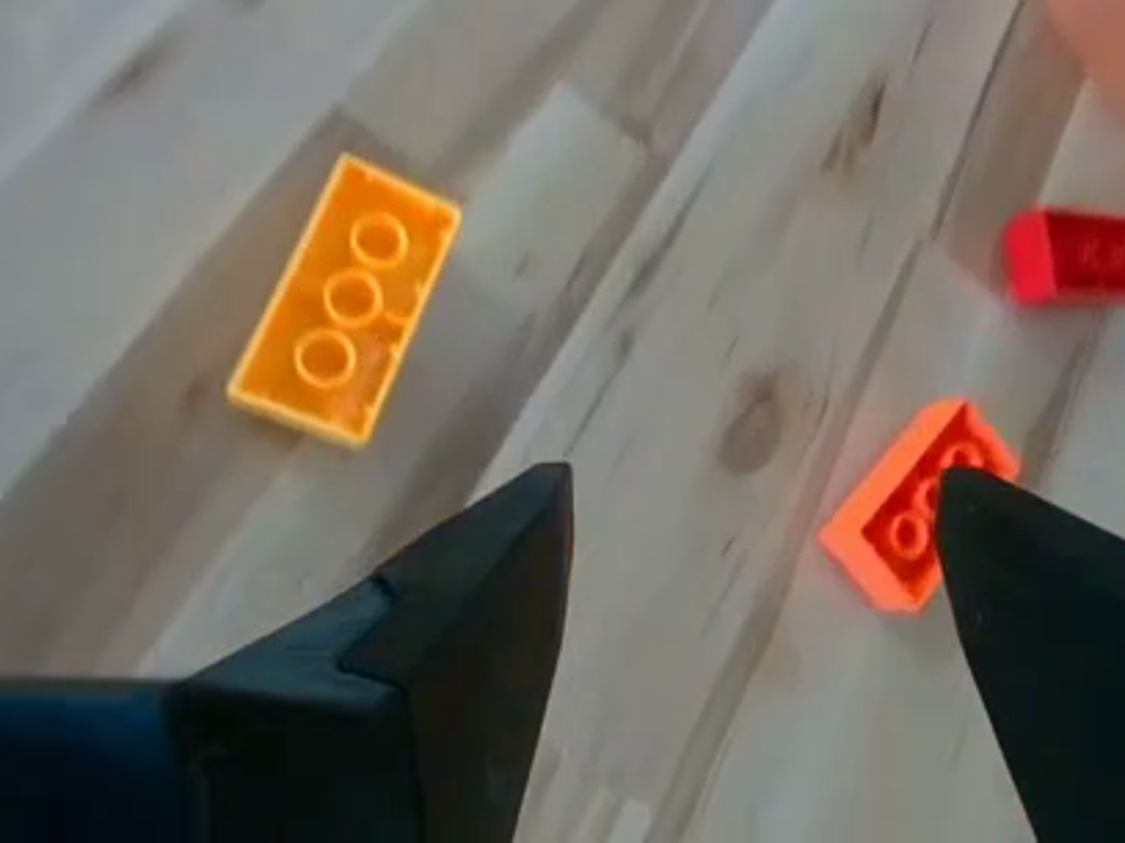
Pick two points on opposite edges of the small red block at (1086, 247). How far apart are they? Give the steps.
Physical span ≈ 3.4 cm
Edges: (1086, 213), (1086, 304)
Span in pixels = 304 − 213 = 91 px
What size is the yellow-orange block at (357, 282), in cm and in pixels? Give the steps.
Physical span ≈ 6.5 cm
Edges: (291, 426), (405, 181)
Span in pixels = √((405 − 291)² + (426 − 181)²) = 270 px
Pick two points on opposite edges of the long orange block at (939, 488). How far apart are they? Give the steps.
Physical span ≈ 6.7 cm
Edges: (858, 583), (991, 428)
Span in pixels = √((991 − 858)² + (583 − 428)²) = 204 px
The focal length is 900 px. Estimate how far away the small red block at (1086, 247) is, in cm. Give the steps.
Distance from the camera = focal length × physical span / span in pixels = 900 × 3.4 / 91 = 33.6 cm
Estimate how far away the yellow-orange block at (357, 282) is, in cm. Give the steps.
Distance from the camera = focal length × physical span / span in pixels = 900 × 6.5 / 270 = 21.7 cm
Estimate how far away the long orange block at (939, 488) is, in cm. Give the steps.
Distance from the camera = focal length × physical span / span in pixels = 900 × 6.7 / 204 = 29.6 cm
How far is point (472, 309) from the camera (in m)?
0.248
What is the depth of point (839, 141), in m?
0.317
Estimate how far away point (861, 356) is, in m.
0.303
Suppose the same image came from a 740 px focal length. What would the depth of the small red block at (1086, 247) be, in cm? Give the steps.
Distance from the camera = focal length × physical span / span in pixels = 740 × 3.4 / 91 = 27.6 cm
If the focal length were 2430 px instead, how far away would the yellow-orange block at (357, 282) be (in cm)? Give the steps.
Distance from the camera = focal length × physical span / span in pixels = 2430 × 6.5 / 270 = 58.5 cm
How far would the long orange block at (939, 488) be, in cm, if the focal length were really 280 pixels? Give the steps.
Distance from the camera = focal length × physical span / span in pixels = 280 × 6.7 / 204 = 9.2 cm
